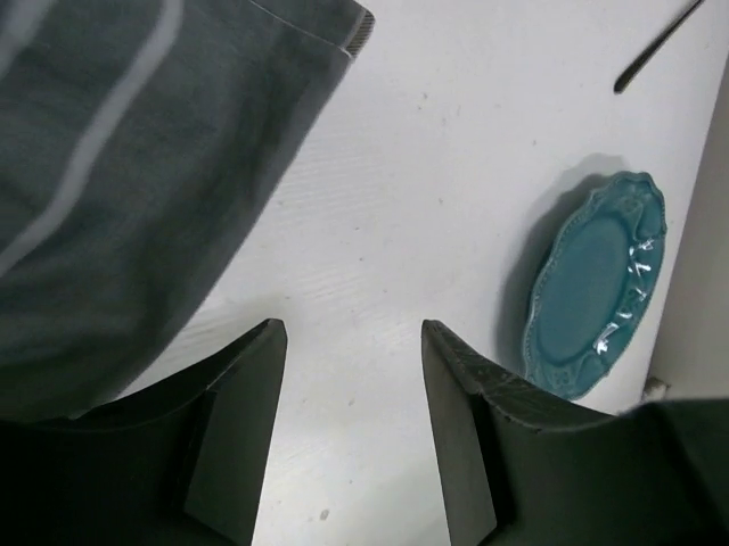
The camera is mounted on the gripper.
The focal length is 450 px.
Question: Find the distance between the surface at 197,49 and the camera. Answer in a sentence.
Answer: The estimated depth of the surface at 197,49 from the camera is 148 millimeters.

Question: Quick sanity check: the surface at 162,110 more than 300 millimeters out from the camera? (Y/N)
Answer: N

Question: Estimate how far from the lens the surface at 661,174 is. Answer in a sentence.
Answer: The distance from the camera to the surface at 661,174 is 412 millimeters.

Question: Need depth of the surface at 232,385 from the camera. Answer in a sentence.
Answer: The estimated depth of the surface at 232,385 from the camera is 94 millimeters.

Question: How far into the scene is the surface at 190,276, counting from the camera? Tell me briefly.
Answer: The camera depth at the surface at 190,276 is 179 millimeters.

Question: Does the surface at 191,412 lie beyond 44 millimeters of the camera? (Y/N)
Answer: Y

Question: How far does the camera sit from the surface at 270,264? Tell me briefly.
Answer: The surface at 270,264 sits 204 millimeters from the camera.

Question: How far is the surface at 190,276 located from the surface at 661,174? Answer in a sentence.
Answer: The direct distance between the surface at 190,276 and the surface at 661,174 works out to 428 millimeters.

